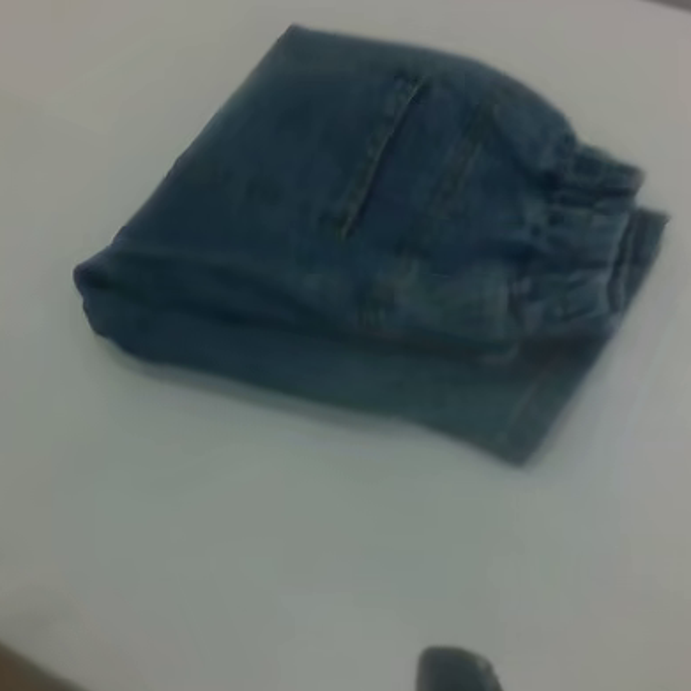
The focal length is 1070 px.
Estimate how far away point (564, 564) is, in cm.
48.3
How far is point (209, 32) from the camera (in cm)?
70.3
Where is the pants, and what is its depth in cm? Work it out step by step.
Position in the image: (384, 232)
Opposite edges: (168, 171), (631, 300)
Apparent size = √((631 - 168)² + (300 - 171)²) = 481 px
True size ≈ 26.2 cm
Depth = focal length · true size / apparent size = 1070 · 26.2 / 481 = 58.3 cm
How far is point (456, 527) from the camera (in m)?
0.497
